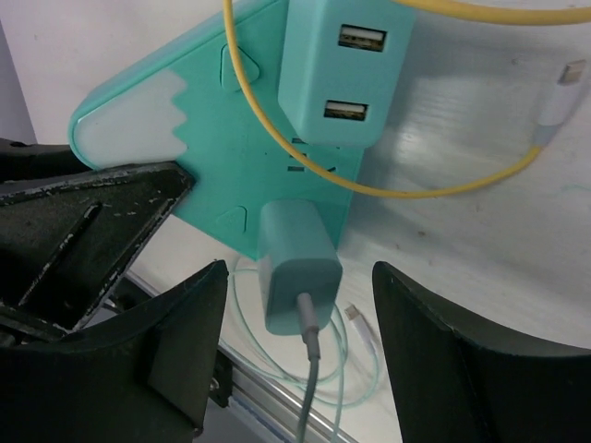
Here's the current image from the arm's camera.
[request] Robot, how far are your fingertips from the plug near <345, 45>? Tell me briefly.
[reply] Distance from the fingertips to the plug near <345, 45>: 8.7 cm.
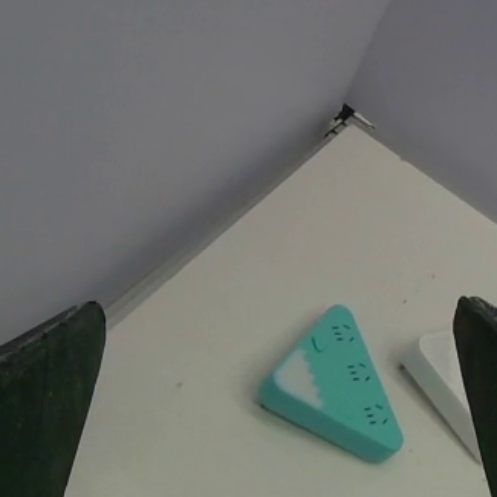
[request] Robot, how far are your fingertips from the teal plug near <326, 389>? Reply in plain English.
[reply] Distance from the fingertips to the teal plug near <326, 389>: 39.6 cm.
